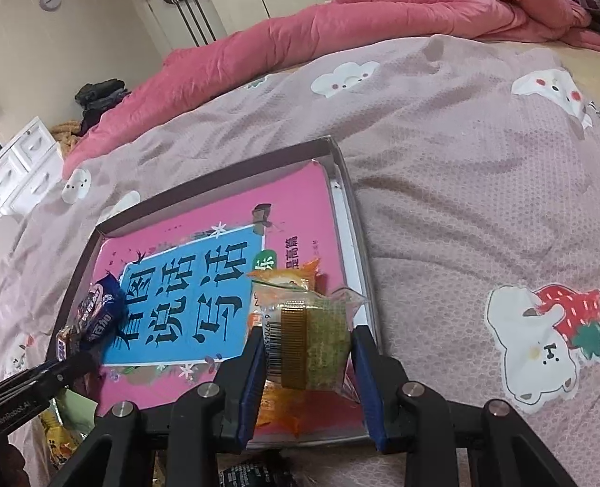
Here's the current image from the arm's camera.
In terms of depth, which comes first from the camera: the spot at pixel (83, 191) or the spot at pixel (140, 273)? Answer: the spot at pixel (140, 273)
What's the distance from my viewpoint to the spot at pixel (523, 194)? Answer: roughly 16.6 centimetres
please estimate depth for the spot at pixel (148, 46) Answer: roughly 231.7 centimetres
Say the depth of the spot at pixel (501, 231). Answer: roughly 16.1 centimetres
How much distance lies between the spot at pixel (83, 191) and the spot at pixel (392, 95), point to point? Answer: roughly 58.8 centimetres
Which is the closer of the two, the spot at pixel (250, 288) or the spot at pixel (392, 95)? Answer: the spot at pixel (250, 288)
